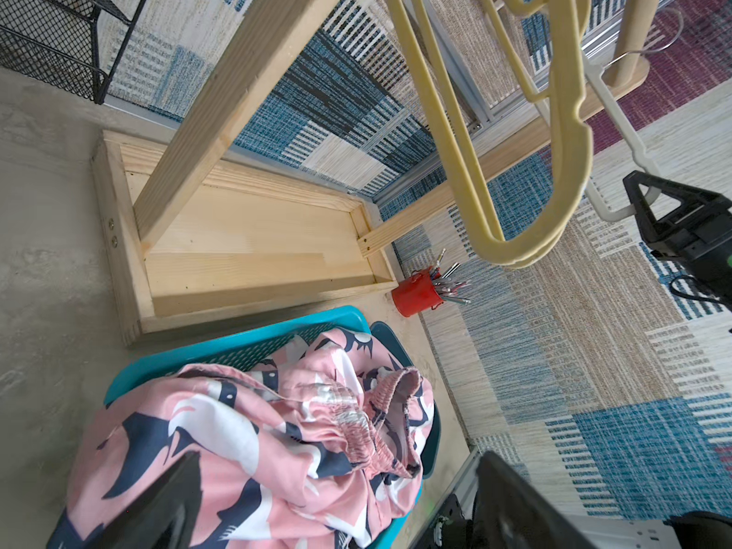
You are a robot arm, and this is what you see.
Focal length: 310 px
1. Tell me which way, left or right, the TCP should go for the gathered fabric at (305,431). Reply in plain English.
With the gripper as reference, the gathered fabric at (305,431) sits to the left.
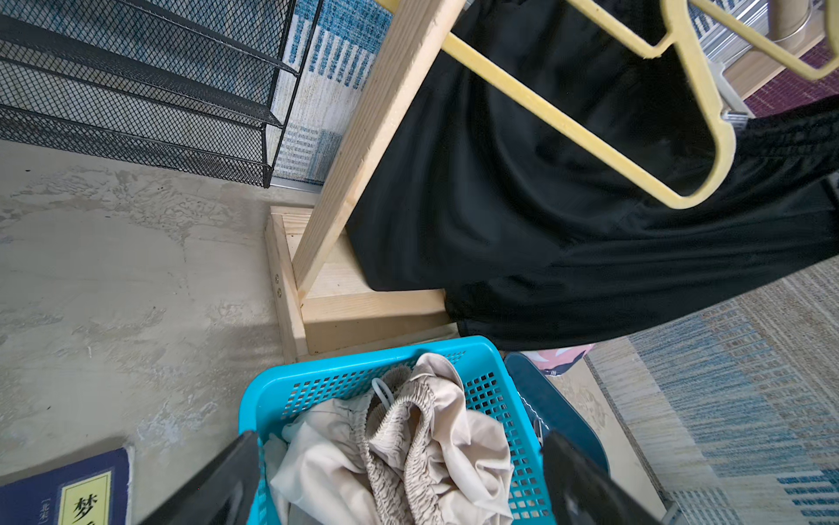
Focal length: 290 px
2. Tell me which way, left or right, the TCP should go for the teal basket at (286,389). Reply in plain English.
With the gripper as reference, the teal basket at (286,389) sits to the left.
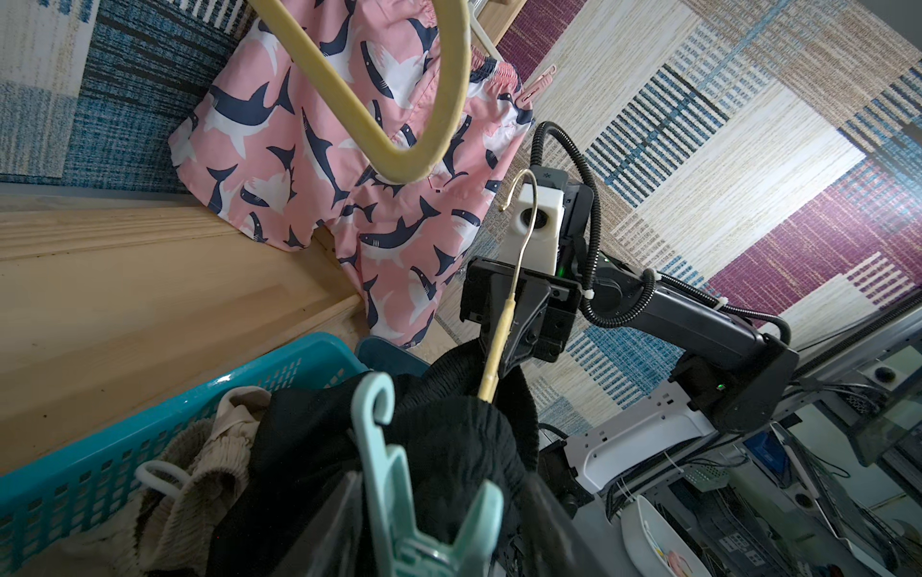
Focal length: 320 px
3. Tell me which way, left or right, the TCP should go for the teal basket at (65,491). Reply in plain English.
With the gripper as reference, the teal basket at (65,491) sits to the left.
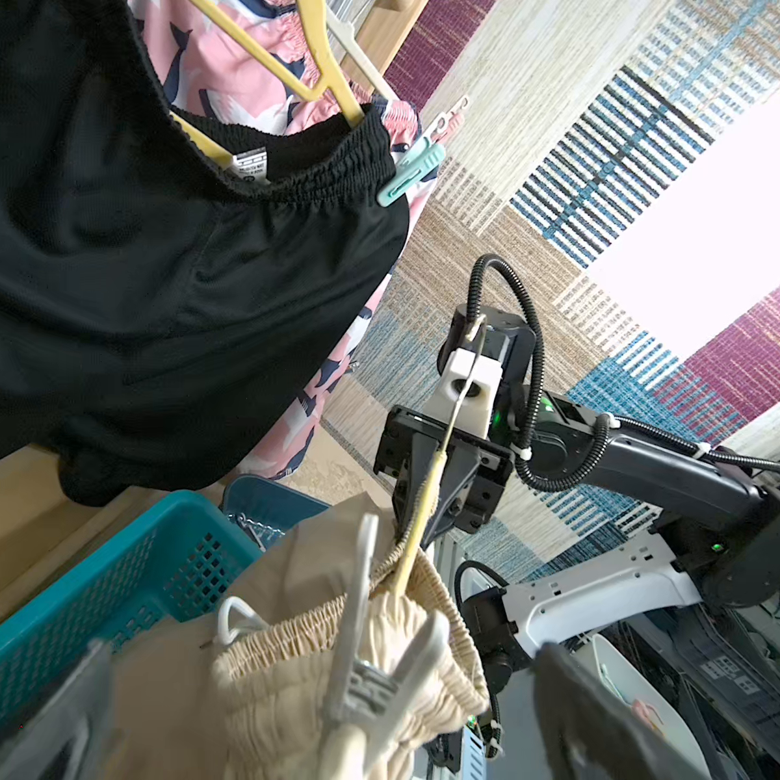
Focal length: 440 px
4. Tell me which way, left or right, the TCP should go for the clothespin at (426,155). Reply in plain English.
With the gripper as reference, the clothespin at (426,155) sits to the right.
